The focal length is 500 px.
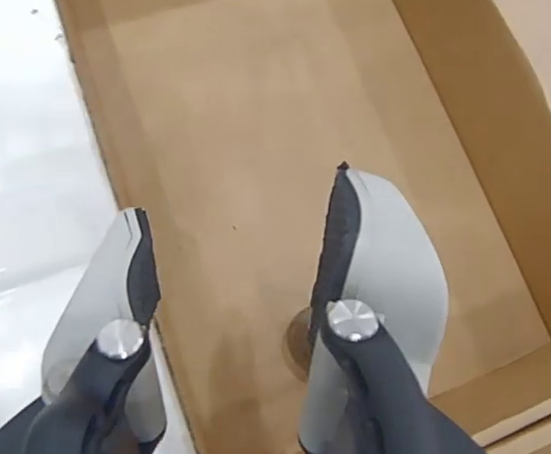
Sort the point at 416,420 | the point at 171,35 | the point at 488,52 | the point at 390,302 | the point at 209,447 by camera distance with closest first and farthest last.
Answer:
the point at 416,420 → the point at 390,302 → the point at 209,447 → the point at 488,52 → the point at 171,35

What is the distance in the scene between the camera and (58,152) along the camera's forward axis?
272 mm

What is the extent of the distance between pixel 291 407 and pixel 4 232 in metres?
0.177

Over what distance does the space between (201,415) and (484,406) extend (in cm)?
13.6

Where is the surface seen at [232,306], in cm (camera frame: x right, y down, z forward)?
(-2.5, 4.3, 26.6)

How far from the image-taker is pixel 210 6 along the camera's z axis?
0.305 metres

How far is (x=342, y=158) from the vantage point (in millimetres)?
295

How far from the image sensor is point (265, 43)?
305 mm

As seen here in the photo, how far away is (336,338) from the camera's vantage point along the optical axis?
88 millimetres

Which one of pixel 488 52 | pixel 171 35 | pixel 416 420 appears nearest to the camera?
pixel 416 420

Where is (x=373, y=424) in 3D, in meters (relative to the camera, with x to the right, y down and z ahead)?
(0.014, 0.030, 0.075)

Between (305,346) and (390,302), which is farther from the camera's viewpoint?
(305,346)

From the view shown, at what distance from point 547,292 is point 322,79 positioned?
0.594 ft

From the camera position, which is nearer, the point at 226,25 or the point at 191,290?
the point at 191,290

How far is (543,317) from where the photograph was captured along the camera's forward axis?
291mm

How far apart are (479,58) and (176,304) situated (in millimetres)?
216

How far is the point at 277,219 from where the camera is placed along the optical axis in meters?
0.281

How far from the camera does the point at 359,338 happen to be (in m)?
0.088

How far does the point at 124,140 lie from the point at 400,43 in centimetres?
18.6

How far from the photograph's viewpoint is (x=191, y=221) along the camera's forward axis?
27.3 cm

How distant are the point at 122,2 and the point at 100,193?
0.123m

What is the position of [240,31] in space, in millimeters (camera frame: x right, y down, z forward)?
(-24, -122, 304)
